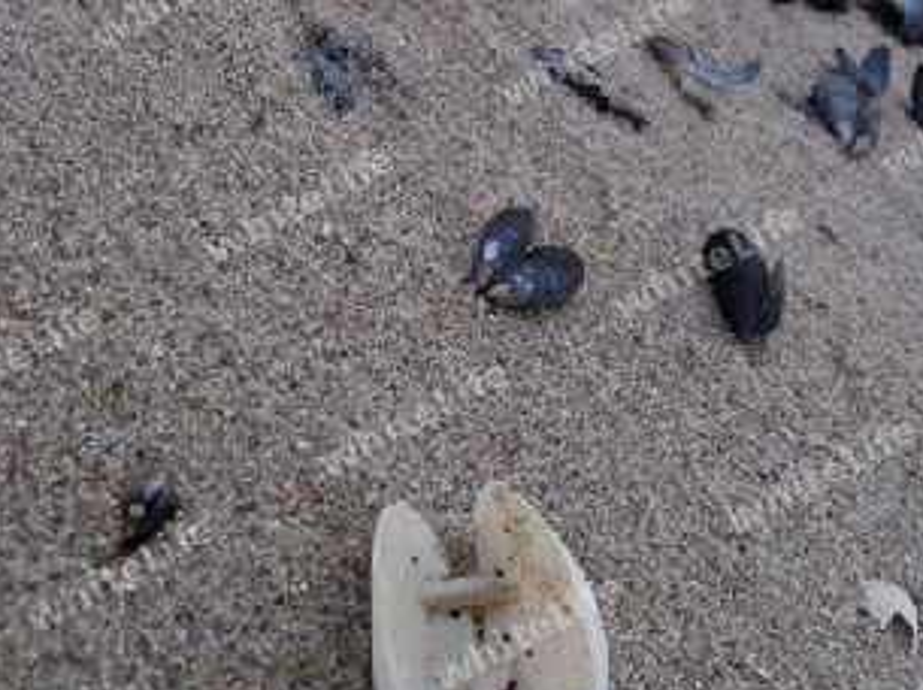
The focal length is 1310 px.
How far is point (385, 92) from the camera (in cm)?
43.8
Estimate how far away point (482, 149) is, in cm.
43.6
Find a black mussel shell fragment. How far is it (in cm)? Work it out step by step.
Location: (745, 285)
Edges: (718, 231), (767, 334)
Apparent size = sqrt((767 - 718)^2 + (334 - 231)^2) = 114 px
Real size ≈ 3.8 cm
Distance = focal length * real size / apparent size = 1310 * 3.8 / 114 = 43.7 cm
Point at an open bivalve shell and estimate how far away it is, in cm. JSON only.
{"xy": [485, 643], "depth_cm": 30.7}
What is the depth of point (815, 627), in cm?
37.5
